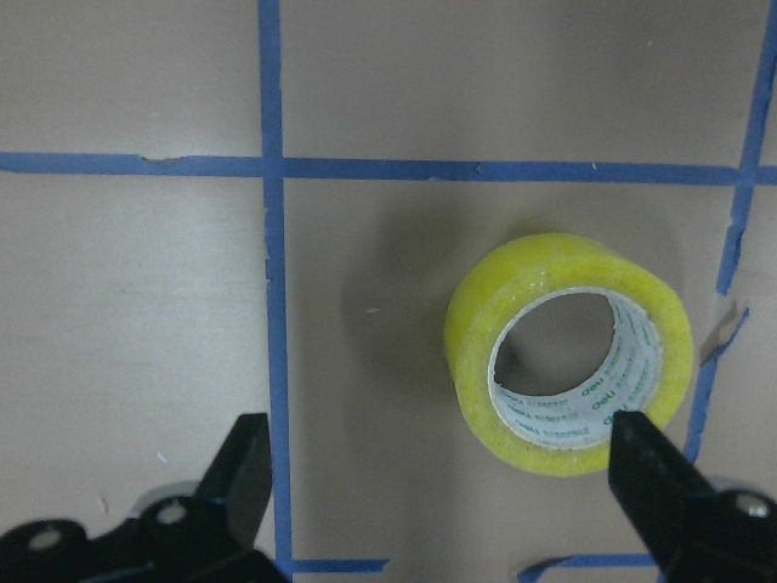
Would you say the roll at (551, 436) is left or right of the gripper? right
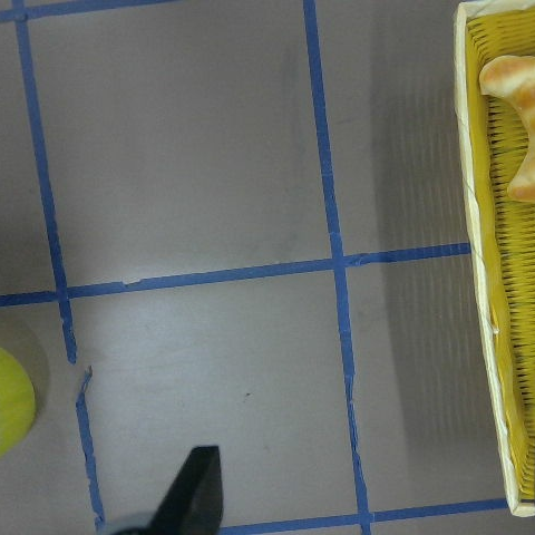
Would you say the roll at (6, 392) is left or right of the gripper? left
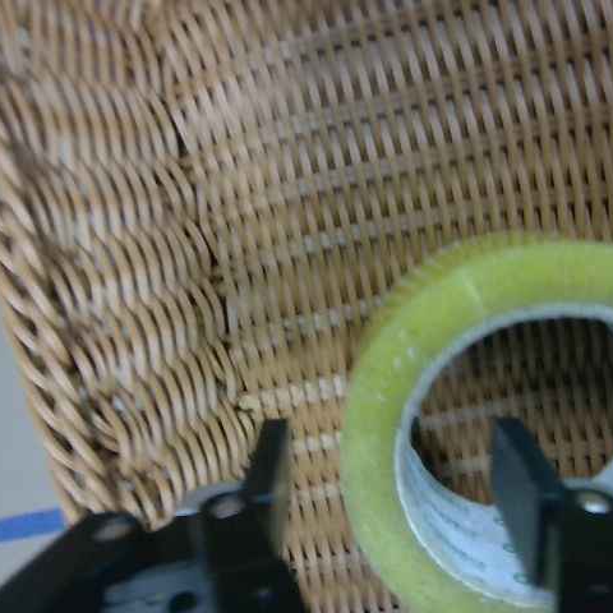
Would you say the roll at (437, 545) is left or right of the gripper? right
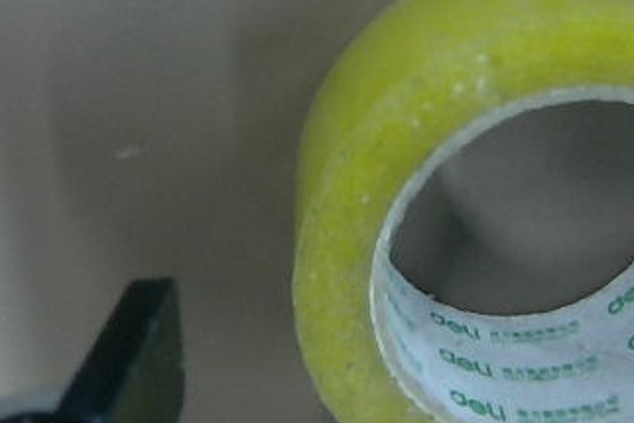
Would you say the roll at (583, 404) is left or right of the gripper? right
